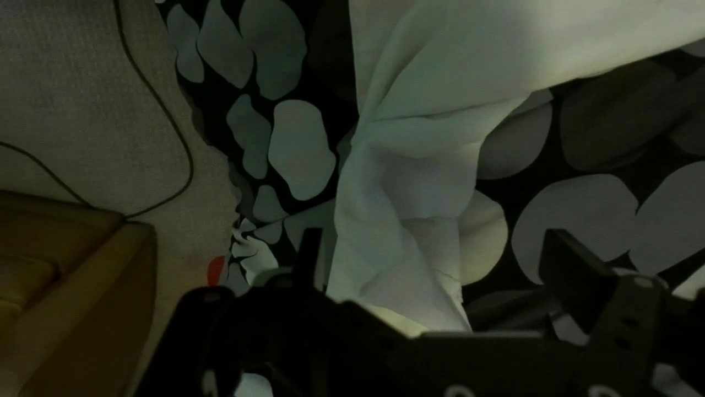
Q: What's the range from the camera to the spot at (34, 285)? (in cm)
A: Around 85.1 cm
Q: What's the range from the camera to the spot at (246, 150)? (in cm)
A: Around 41.7 cm
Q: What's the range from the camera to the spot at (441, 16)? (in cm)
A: Around 24.6 cm
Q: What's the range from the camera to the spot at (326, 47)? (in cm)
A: Around 29.0 cm
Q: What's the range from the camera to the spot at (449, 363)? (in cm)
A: Around 8.2 cm
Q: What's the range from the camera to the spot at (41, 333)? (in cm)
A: Around 76.8 cm
